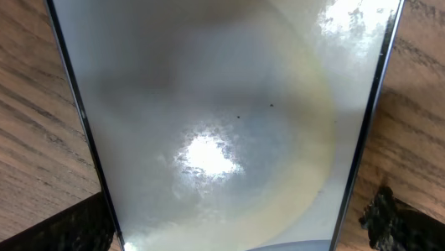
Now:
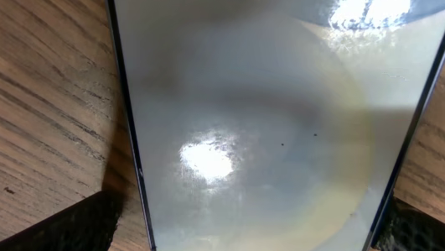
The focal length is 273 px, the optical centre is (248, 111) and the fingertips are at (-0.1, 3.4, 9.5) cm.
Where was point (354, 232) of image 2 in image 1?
[325, 209]
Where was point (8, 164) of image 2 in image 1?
out of view
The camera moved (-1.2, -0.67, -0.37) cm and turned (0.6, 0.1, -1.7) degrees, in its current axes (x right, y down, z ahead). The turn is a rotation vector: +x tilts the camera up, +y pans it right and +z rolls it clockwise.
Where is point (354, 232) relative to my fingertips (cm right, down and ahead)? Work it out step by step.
Match in image 1: (325, 209)
Lens distortion: small
Corrected for the turn = (325, 209) rotated by (-0.6, -0.1, 1.7) degrees = (322, 214)
Parallax in x = 322 − 354 = -32 px
Pixels from centre = 322 − 248 = 74 px
Depth = (focal length × move right − pixels from centre × move ahead) / parallax = (273 × (-1.2) − 74 × (-0.37)) / (-32) = (-327.6 − (-27.38)) / (-32) = -300.22 / (-32) = 9.4 cm
Right of the camera = (x − centre x) × depth / focal length = (354 − 248) × 9.4 / 273 = 3.6 cm
Down from the camera = (y − centre y) × depth / focal length = (232 − 111) × 9.4 / 273 = 4.2 cm
From the fingertips = (right, down, depth) − fingertips = (3.6, 4.2, 9.4) − (-0.1, 3.4, 9.5) = (3.7, 0.8, -0.1) cm
Between the fingers? maybe
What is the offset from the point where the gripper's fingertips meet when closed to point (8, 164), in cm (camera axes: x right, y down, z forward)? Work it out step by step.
Match in image 1: out of view, so can't triangulate
Depth by eye ≈ 9.1 cm
Right of the camera = (x − centre x) × depth / focal length = (8 − 248) × 9.1 / 273 = -8.0 cm
Down from the camera = (y − centre y) × depth / focal length = (164 − 111) × 9.1 / 273 = 1.8 cm
From the fingertips = (right, down, depth) − fingertips = (-8.0, 1.8, 9.1) − (-0.1, 3.4, 9.5) = (-7.9, -1.6, -0.4) cm
Between the fingers? no
